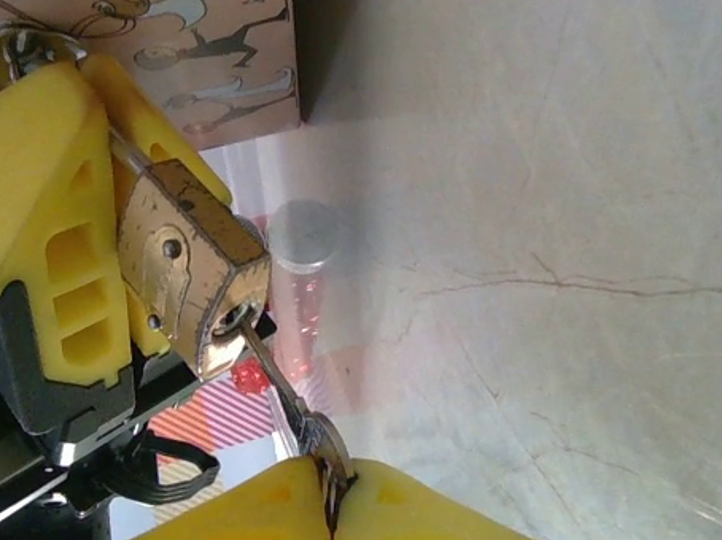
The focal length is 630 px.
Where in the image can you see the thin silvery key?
[295,412]

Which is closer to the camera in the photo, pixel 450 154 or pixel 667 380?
pixel 667 380

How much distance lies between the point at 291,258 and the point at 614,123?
0.887 feet

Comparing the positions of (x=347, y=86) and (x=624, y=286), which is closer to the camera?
(x=624, y=286)

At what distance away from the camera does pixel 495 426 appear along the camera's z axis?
0.132 m

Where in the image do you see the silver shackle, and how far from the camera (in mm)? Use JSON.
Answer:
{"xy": [129, 151], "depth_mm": 105}

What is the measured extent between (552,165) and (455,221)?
3.8 centimetres

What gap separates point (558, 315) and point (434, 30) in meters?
0.058

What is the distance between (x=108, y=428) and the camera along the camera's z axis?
0.139 m

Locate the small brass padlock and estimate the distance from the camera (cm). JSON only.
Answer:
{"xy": [188, 264], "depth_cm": 10.4}

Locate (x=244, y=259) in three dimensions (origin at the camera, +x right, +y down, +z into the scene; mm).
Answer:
(-19, -2, 100)

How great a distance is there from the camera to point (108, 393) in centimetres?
13.2

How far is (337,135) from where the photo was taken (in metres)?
0.198

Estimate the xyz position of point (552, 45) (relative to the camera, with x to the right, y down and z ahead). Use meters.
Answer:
(0.026, -0.031, 0.086)

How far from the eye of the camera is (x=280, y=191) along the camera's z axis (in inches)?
12.85

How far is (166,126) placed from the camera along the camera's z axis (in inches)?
4.37

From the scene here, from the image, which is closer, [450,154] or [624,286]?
[624,286]

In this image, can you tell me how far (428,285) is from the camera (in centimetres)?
15.1

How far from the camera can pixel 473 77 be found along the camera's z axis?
108mm

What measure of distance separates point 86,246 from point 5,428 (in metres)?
0.063
